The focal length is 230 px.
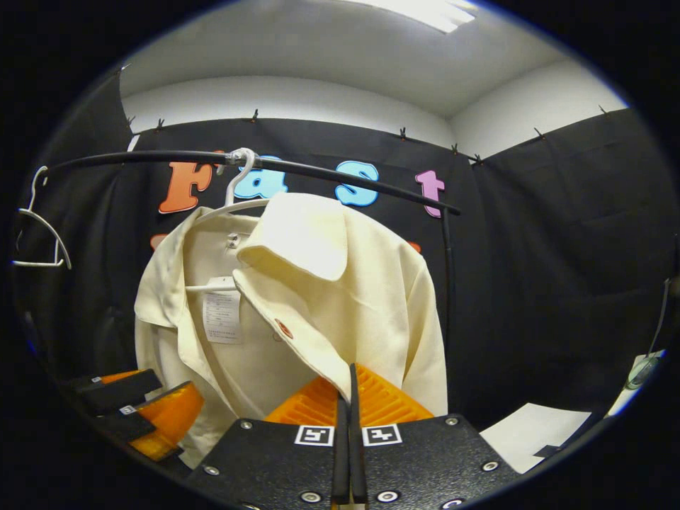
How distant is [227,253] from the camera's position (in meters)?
0.261

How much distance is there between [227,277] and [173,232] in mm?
106

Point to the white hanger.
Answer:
[231,194]

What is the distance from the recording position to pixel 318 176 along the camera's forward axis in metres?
0.318

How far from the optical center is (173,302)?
216 mm

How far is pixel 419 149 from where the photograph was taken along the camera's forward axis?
1.107 metres

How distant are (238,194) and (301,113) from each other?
4.057ft

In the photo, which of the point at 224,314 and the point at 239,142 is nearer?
the point at 224,314

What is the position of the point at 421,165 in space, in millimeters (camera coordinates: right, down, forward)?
(434, -551, 1080)

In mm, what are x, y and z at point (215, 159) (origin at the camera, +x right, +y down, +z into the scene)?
(-166, -146, 245)

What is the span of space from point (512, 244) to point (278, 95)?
7.119 feet

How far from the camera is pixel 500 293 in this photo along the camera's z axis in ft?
3.198

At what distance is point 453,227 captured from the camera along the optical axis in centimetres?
105.1

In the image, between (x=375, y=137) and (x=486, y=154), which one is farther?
(x=486, y=154)

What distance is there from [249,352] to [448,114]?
115.03 inches

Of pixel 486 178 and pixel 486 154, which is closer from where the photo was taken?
pixel 486 178

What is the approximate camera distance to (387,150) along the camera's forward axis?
104.5cm

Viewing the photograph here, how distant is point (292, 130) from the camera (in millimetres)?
944

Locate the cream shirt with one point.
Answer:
[314,297]
